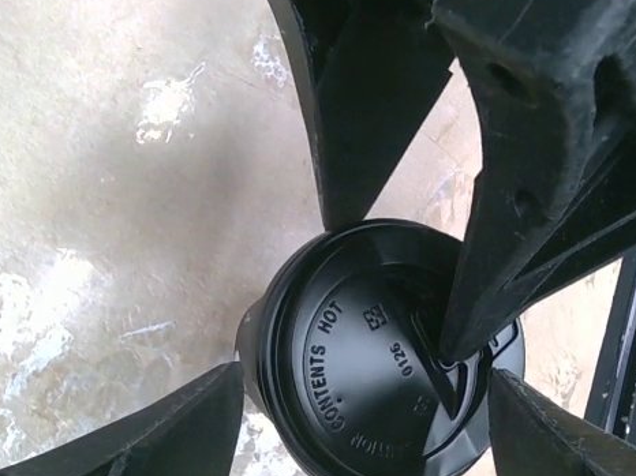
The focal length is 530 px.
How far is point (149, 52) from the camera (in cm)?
24.8
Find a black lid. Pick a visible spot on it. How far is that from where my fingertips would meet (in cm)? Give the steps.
Where the fingertips would meet: pixel (362, 377), depth ≈ 14.8 cm
Black lid: pixel (385, 422), depth ≈ 15.7 cm
Forward = object depth - fingertip depth = 15.7 - 14.8 = 0.9 cm
Right of the fingertips ≈ 0.6 cm
Down from the fingertips ≈ 1.5 cm
Straight-line distance = √(forward² + right² + down²) = √(0.9² + 0.6² + 1.5²) = 1.8 cm
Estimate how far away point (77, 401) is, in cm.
22.3
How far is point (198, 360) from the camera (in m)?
0.25
